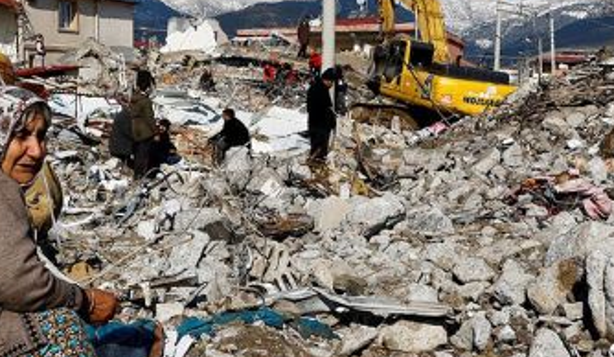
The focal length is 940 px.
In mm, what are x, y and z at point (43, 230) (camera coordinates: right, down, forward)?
(-1926, 385, 6730)

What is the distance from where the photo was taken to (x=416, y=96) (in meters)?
15.9

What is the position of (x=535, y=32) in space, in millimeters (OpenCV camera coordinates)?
(8885, -5725, 37821)

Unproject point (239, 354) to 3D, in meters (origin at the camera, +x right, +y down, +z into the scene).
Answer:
(-0.32, 0.84, 4.48)

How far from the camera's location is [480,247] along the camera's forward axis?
6.36 metres

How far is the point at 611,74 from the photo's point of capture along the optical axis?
13.7m

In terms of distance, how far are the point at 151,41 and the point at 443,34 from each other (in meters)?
19.7

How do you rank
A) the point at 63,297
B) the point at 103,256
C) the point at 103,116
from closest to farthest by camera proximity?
the point at 63,297
the point at 103,256
the point at 103,116

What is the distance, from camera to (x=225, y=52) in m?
30.3

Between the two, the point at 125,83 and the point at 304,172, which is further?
the point at 125,83

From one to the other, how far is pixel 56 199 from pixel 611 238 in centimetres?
406

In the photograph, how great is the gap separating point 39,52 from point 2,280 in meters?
23.1

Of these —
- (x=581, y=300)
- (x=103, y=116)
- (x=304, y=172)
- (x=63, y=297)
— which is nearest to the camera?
(x=63, y=297)

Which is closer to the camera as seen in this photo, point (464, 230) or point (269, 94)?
point (464, 230)

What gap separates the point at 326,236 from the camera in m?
6.99

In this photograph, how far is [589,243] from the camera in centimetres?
529

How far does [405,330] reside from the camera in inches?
188

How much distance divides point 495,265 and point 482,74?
10489mm

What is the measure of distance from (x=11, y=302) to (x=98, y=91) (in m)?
16.5

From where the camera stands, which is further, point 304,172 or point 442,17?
point 442,17

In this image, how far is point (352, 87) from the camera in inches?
864

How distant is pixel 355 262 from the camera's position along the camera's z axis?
20.1 feet

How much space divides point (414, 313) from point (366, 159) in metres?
6.26
